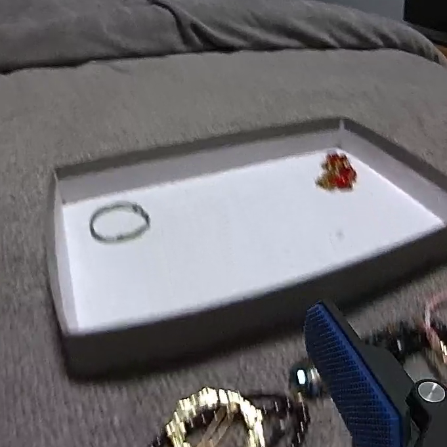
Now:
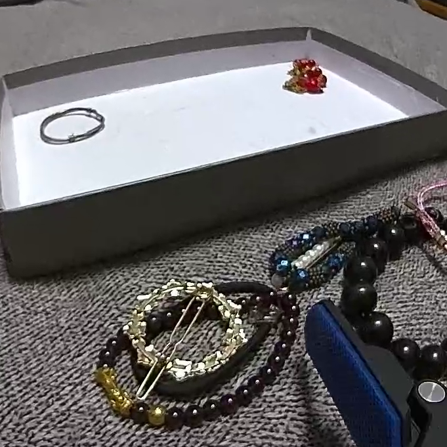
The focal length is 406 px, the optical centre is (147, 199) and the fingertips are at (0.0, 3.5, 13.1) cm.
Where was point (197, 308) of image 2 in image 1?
[226, 413]
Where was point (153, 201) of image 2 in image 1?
[197, 324]
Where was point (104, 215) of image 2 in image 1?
[154, 334]
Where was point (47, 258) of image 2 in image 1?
[103, 364]
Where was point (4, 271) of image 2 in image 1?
[64, 371]
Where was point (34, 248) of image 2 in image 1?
[93, 358]
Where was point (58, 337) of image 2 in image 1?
[112, 434]
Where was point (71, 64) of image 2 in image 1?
[119, 159]
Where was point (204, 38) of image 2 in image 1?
[243, 134]
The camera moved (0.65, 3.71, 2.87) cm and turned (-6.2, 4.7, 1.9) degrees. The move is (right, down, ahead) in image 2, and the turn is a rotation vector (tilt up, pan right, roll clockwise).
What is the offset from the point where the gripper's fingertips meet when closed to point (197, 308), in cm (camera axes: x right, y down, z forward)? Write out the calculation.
Match in image 1: (226, 413)
Lens distortion: too large to triangulate
Depth ≈ 14.3 cm
Right of the camera = (x − centre x) × depth / focal length = (197 − 147) × 14.3 / 406 = 1.8 cm
Down from the camera = (y − centre y) × depth / focal length = (308 − 199) × 14.3 / 406 = 3.8 cm
From the fingertips = (right, down, depth) − fingertips = (1.8, 3.8, 14.3) − (0.0, 3.5, 13.1) = (1.8, 0.3, 1.2) cm
If I closed now, would that point be between the fingertips? maybe
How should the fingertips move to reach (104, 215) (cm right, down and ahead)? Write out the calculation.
Match in image 1: (154, 334)
Lens distortion: too large to triangulate
Depth ≈ 15.6 cm
Right of the camera = (x − centre x) × depth / focal length = (104 − 147) × 15.6 / 406 = -1.7 cm
Down from the camera = (y − centre y) × depth / focal length = (215 − 199) × 15.6 / 406 = 0.6 cm
From the fingertips = (right, down, depth) − fingertips = (-1.7, 0.6, 15.6) − (0.0, 3.5, 13.1) = (-1.7, -2.9, 2.5) cm
If I closed now, would that point be between the fingertips? no
